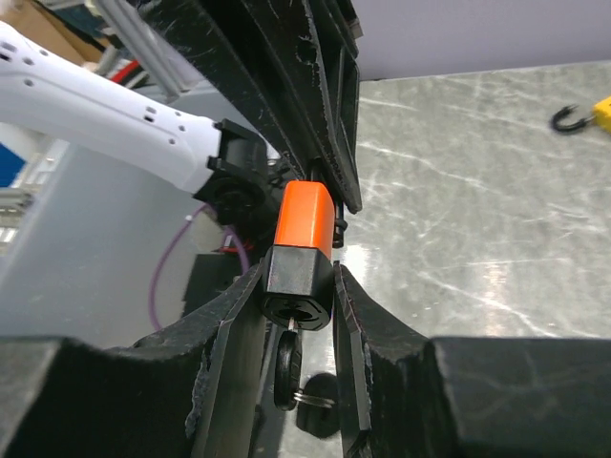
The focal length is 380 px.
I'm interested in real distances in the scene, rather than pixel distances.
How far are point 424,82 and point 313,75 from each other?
0.454 m

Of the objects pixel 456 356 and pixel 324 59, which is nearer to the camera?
pixel 456 356

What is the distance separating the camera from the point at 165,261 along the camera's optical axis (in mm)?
513

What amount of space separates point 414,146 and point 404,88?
112 millimetres

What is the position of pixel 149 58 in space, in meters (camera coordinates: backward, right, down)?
(-0.620, -0.272, -0.281)

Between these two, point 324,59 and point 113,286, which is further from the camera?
point 113,286

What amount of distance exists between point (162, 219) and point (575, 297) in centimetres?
51.8

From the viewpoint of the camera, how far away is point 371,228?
1.494ft

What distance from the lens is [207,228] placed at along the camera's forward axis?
0.518 meters

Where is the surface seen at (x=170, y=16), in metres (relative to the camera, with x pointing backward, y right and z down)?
(-0.124, -0.048, -0.070)

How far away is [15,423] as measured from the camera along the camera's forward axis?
0.097 ft

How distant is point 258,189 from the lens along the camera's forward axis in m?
0.383

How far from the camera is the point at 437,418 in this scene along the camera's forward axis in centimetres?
3.0

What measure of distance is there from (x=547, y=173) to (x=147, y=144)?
42.7 cm

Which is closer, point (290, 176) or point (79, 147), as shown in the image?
point (290, 176)

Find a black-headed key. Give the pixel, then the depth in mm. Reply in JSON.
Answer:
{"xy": [287, 366], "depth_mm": 120}

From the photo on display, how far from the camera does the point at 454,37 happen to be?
52.3cm

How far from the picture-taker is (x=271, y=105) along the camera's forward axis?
0.159 meters
